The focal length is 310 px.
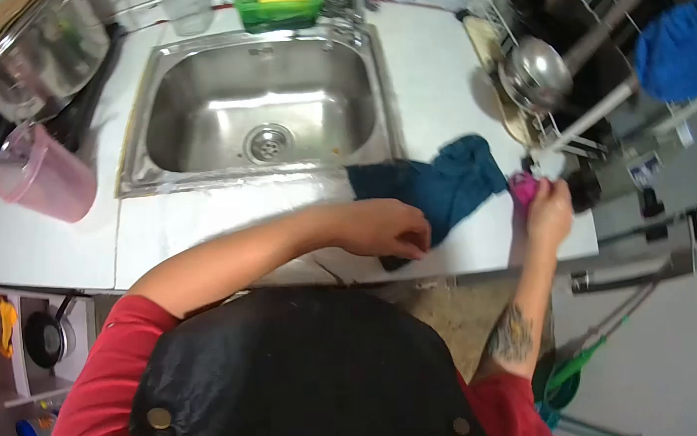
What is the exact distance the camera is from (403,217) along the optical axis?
314 mm

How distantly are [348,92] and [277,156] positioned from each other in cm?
21.6

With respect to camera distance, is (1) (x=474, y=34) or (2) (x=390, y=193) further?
(1) (x=474, y=34)

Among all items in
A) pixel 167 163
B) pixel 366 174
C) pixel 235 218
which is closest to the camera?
pixel 235 218

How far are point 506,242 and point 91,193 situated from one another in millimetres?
685

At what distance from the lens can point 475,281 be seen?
50.32 inches

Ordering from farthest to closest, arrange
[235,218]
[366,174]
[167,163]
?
[167,163]
[366,174]
[235,218]

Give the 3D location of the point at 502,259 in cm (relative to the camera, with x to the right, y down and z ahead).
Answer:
(24.0, 6.0, 42.5)

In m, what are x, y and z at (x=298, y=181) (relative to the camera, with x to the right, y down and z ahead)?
(-0.070, -0.051, 0.424)

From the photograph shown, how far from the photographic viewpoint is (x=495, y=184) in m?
0.454

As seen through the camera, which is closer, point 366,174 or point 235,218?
point 235,218

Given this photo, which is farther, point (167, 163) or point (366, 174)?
point (167, 163)

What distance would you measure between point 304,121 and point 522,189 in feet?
1.535

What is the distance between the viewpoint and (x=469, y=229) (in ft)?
1.408

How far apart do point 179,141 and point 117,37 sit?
1.041 ft

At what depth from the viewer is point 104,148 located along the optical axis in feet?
1.314

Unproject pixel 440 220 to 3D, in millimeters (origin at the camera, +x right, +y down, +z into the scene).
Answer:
(133, 3, 427)

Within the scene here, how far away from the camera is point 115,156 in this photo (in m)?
0.399

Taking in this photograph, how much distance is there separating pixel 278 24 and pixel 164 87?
250 millimetres

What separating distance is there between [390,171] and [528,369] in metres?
0.339

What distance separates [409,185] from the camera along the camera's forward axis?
432mm

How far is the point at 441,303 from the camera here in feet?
4.204

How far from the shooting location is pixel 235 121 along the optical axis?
682mm
